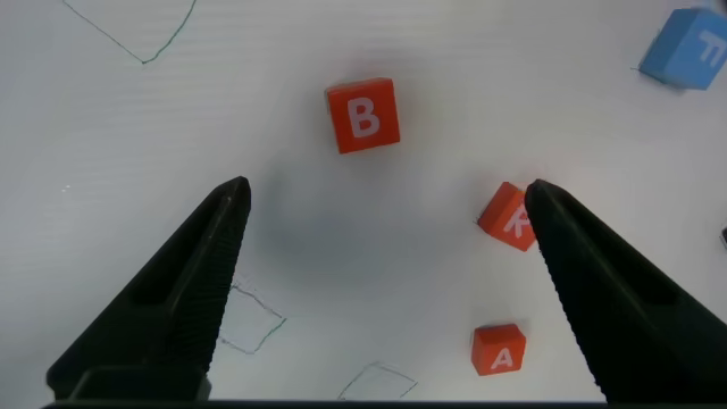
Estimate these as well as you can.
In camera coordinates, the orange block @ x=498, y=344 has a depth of 23.8 centimeters.
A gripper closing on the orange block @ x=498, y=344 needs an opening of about 3.4 centimeters.
